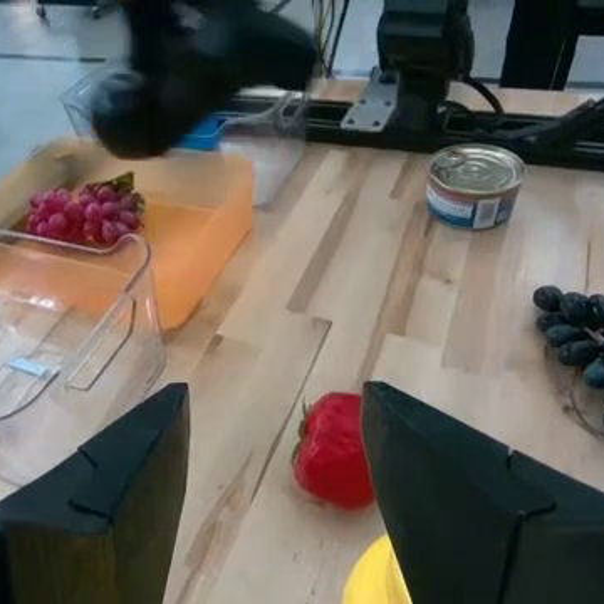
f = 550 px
Fingers up or down in cam image for the red fruit at column 331, row 470:
Down.
axial distance tip to the red fruit at column 331, row 470:
6.3 inches.
remaining gripper advance to the dark fruit at column 547, row 296:
11.4 inches.
left/right shift for the dark fruit at column 547, row 296:
9.0 inches to the right.
side offset from the gripper to the red fruit at column 331, row 470:
1.8 inches to the right.
